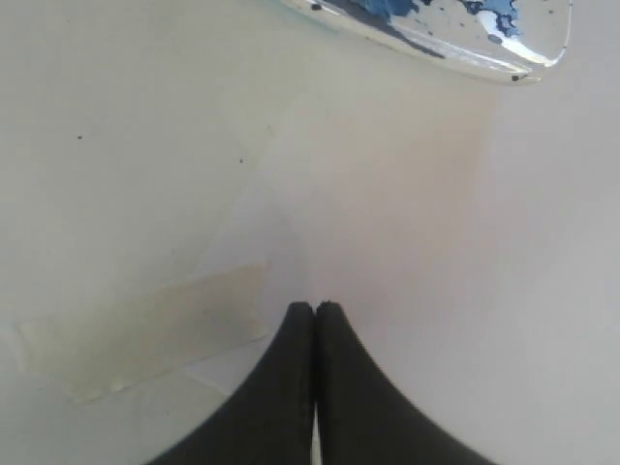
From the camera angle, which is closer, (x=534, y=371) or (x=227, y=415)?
(x=227, y=415)

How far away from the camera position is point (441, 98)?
153mm

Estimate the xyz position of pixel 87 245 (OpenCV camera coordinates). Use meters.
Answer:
(-0.047, 0.007, 0.101)

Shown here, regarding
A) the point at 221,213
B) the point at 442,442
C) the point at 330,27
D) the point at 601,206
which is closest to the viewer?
the point at 442,442

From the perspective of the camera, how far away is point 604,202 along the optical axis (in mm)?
180

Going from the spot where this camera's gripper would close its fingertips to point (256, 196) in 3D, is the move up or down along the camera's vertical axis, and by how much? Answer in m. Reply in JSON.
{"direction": "up", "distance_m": 0.036}

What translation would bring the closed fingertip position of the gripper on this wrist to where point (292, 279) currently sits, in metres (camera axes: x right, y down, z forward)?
(-0.006, -0.014, 0.001)

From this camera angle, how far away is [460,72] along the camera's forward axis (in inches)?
6.18

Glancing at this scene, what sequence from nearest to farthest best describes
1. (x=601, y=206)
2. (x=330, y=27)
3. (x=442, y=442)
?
(x=442, y=442)
(x=330, y=27)
(x=601, y=206)

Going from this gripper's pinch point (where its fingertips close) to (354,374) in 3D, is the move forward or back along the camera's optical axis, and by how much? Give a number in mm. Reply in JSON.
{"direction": "back", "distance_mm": 36}

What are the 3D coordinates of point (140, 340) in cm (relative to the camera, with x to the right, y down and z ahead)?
(-3.6, 2.8, 10.3)

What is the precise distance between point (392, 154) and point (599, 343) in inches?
3.99

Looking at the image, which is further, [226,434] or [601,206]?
[601,206]

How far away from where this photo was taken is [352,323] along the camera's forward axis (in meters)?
0.126

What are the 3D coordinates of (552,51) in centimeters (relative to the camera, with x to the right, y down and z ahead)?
(8.9, -5.8, 17.6)

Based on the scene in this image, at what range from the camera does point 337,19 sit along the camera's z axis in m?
0.135

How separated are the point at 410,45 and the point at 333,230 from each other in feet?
0.206

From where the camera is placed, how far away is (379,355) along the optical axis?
12.8 cm

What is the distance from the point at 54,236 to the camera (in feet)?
0.325

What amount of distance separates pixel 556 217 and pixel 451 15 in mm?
78

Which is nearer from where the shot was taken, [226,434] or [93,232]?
[226,434]

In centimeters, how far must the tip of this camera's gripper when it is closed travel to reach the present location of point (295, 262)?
1.9

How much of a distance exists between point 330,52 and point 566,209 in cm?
10.2

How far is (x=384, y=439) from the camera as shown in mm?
64

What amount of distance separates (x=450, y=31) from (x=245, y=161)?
0.082 metres

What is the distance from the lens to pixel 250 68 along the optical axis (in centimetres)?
12.5

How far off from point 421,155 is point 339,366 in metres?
0.080
